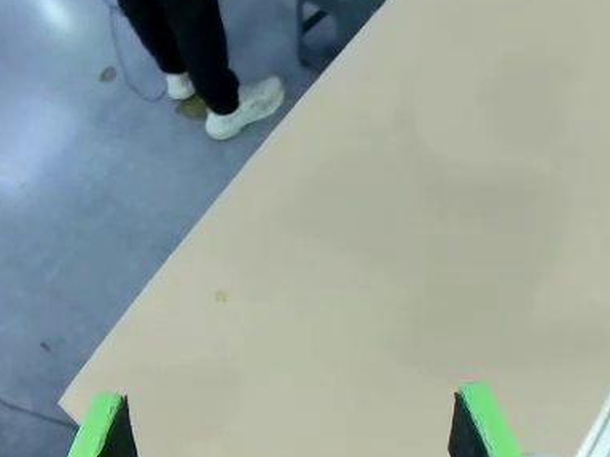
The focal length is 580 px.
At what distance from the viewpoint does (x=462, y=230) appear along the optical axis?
0.759 meters

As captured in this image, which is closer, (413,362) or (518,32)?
(413,362)

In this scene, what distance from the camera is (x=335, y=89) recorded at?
34.95 inches

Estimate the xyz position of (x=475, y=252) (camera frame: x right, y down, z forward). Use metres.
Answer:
(0.225, 0.031, 0.743)

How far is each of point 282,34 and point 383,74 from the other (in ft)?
4.622

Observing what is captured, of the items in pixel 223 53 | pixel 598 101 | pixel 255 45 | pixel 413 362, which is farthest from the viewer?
pixel 255 45

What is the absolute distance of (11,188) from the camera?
2061mm

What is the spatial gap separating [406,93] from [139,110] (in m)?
1.491

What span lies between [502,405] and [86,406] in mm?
541

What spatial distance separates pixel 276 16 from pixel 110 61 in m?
0.713

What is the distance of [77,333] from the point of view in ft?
5.747

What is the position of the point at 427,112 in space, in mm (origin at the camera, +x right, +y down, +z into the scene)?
(184, -175, 847)

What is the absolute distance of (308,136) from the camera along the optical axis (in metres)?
0.857

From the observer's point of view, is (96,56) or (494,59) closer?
(494,59)

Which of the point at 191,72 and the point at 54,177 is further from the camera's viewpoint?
the point at 54,177

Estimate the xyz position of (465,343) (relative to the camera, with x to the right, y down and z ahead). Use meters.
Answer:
(0.201, 0.142, 0.694)

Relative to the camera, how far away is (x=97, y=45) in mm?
2326

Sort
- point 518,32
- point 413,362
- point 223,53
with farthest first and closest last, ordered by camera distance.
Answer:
point 223,53, point 518,32, point 413,362

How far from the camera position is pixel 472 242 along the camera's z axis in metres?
0.750

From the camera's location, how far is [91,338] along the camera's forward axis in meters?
1.737

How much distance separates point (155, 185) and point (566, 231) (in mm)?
1498

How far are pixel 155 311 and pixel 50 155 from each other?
62.55 inches

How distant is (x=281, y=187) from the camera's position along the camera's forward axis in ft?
2.711
